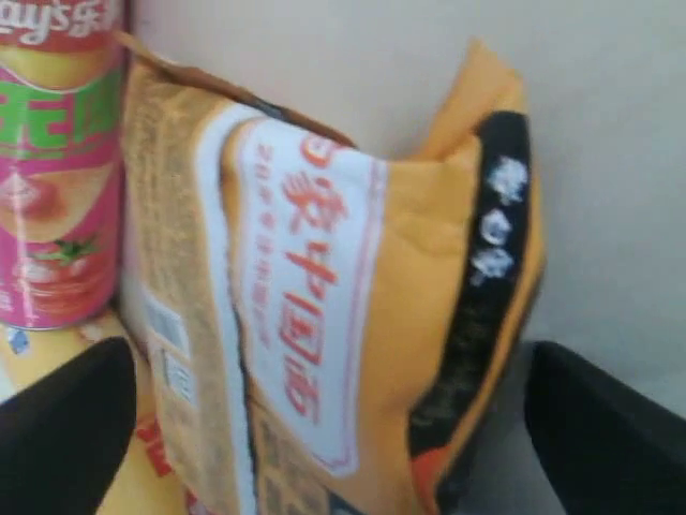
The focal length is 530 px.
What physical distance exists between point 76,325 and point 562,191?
0.828ft

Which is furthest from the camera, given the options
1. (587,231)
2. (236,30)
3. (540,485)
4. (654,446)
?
(236,30)

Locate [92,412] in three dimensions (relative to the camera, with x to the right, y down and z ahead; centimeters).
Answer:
(-4.6, 3.3, 9.8)

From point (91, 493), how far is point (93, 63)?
0.486 feet

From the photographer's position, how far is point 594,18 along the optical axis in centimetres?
9.1

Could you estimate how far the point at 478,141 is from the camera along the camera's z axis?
8.5cm

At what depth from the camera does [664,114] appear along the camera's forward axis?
88mm

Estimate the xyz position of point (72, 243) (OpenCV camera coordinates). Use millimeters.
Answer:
(-119, 4, 236)

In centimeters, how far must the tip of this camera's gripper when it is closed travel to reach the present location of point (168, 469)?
19.9

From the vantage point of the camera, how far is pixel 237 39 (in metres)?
0.15

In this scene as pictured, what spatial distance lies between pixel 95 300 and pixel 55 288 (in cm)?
2.2

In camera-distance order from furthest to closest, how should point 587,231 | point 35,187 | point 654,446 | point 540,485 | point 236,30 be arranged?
point 35,187 > point 236,30 > point 540,485 > point 587,231 > point 654,446

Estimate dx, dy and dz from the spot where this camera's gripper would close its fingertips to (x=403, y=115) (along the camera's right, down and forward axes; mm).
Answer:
(15, -60, 3)

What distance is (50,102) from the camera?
0.19 meters

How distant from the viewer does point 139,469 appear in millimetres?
269

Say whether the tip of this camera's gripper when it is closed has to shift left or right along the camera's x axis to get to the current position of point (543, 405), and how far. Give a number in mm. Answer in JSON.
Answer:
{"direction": "right", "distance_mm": 43}

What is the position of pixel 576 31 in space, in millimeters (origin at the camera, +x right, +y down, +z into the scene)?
(41, -35, 93)

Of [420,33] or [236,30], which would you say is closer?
[420,33]

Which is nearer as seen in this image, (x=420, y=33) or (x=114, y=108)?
(x=420, y=33)

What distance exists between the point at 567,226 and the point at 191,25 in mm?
127

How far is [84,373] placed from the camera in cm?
9.6

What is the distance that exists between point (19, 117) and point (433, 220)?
167 millimetres

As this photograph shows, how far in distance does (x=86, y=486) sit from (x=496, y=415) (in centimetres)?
9.2

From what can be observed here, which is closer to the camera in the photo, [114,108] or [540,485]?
[540,485]

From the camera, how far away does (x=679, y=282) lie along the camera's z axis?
9.5cm

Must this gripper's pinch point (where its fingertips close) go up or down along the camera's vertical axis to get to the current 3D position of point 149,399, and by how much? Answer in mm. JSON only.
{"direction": "down", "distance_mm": 57}

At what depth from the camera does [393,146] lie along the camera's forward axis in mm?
128
